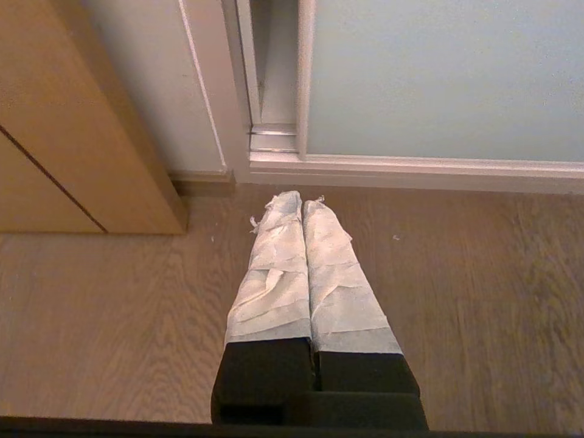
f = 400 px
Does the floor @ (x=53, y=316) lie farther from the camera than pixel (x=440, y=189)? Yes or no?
No.

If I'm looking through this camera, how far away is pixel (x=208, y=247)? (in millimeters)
737 mm.

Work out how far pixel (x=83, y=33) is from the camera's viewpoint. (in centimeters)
34.6 cm.

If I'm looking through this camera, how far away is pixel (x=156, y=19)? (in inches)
17.6 in.

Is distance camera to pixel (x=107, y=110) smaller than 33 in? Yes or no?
Yes.

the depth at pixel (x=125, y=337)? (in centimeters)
66.0 cm.

